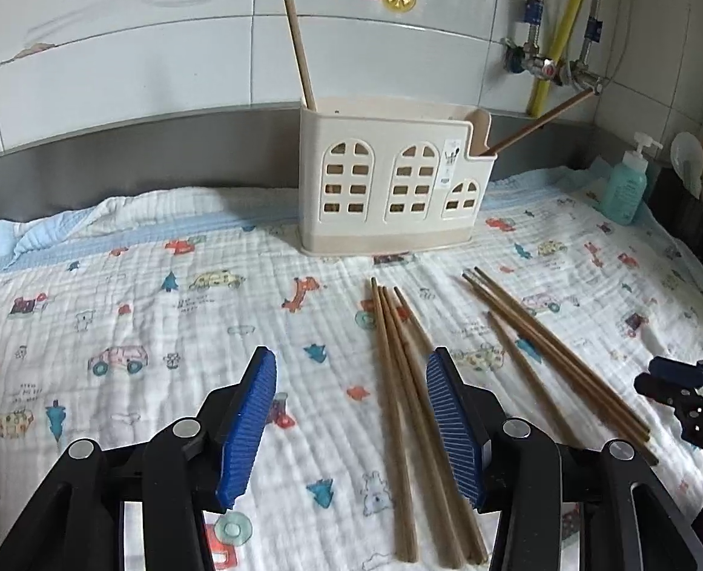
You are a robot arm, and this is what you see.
i need the depth for the surface at (283,36)
34.6 centimeters
What's the camera depth reading for the surface at (192,232)?
37.1 centimeters
Need the farther of the surface at (244,427) and the surface at (128,164) from the camera.
the surface at (128,164)
which is nearer, the surface at (379,444) or the surface at (95,269)
the surface at (379,444)
Can you tell how far the surface at (126,1) is from the camera?
25.0 centimeters
Estimate the real-world distance between the surface at (126,1) and the surface at (128,164).
18.9 centimeters
